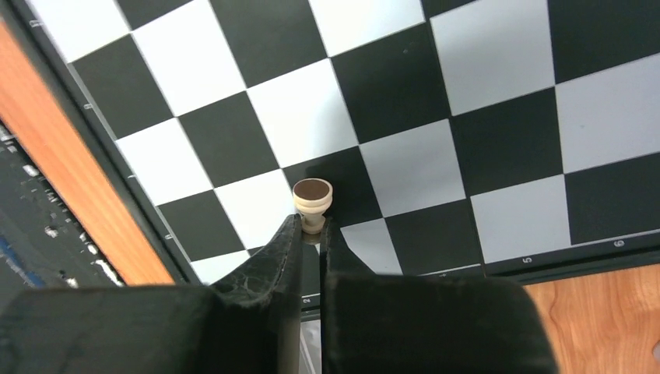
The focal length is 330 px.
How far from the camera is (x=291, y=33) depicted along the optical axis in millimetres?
122

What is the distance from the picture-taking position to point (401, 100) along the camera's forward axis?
12.6 cm

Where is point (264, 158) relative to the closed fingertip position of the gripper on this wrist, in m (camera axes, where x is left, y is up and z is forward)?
(0.021, 0.029, -0.004)

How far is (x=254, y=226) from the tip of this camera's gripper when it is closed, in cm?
3.2

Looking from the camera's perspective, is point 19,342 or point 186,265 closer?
point 19,342

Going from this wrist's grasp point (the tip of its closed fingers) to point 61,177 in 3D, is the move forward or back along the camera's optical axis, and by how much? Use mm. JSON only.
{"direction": "forward", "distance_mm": 44}

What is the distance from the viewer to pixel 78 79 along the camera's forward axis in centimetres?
14.3

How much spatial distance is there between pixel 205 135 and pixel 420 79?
9.1cm

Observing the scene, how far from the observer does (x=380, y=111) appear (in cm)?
12.9

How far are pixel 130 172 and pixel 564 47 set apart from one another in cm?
18.5

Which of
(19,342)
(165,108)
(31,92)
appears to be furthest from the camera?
(31,92)

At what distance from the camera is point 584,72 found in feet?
0.37

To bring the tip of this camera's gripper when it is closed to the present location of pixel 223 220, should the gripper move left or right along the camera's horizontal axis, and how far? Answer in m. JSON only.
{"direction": "left", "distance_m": 0.044}

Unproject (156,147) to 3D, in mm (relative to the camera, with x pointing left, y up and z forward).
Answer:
(77, 17, 151)

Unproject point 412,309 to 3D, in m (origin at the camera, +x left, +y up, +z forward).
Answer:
(-0.008, -0.012, 0.032)

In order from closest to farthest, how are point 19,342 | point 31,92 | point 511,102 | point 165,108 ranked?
point 19,342 < point 511,102 < point 165,108 < point 31,92

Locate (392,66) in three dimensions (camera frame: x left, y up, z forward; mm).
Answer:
(-24, 43, 122)

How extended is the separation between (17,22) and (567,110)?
21.7cm

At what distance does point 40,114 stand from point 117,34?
87 mm

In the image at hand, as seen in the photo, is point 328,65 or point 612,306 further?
point 612,306

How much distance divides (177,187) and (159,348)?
0.461 feet

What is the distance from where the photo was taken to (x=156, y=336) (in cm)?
3.1

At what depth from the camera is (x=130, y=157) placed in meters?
0.15

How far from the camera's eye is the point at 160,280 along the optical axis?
21.7 centimetres

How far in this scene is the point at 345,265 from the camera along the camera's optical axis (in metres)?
0.09

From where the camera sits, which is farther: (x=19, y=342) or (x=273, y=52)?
(x=273, y=52)

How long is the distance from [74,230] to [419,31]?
22.9cm
